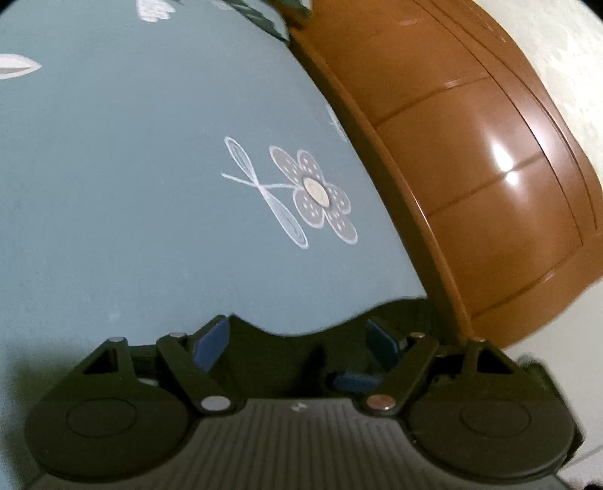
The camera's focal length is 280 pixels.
Less than 40in between the lens and the glossy brown wooden headboard at <470, 150>?
yes
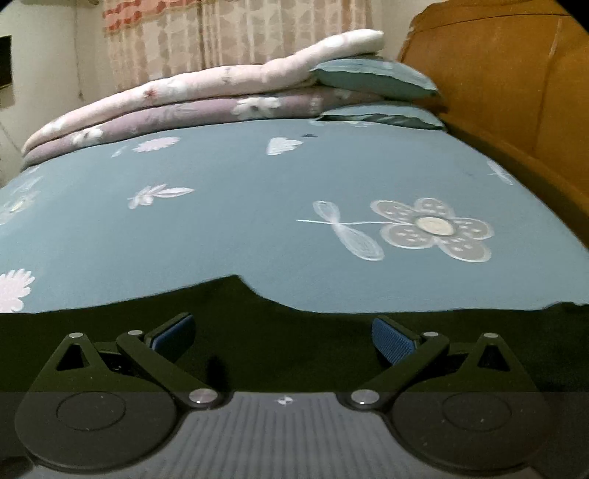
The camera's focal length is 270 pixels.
Less than 5.4in between the lens and pixel <168, 370>?
yes
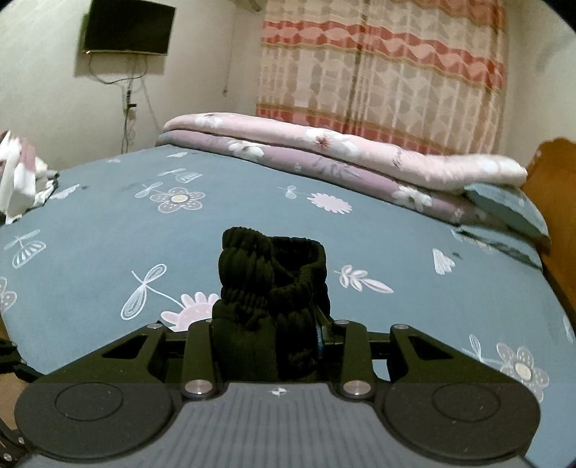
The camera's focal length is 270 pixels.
Less than 19in between the lens and the blue pillow at <504, 205>?
no
